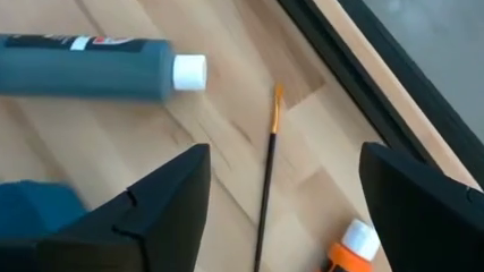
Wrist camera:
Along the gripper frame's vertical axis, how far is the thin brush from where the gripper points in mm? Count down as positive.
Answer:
126
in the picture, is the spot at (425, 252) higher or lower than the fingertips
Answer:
lower
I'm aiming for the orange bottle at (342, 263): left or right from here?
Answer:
right
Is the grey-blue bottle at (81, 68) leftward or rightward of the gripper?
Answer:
left
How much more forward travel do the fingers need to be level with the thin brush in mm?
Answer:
163
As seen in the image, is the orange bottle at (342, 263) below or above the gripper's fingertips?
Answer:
below
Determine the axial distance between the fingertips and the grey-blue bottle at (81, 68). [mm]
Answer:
164
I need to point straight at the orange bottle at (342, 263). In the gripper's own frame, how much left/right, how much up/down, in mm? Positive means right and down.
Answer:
[52, 157]
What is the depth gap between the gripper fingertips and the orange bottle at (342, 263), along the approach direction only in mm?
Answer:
119
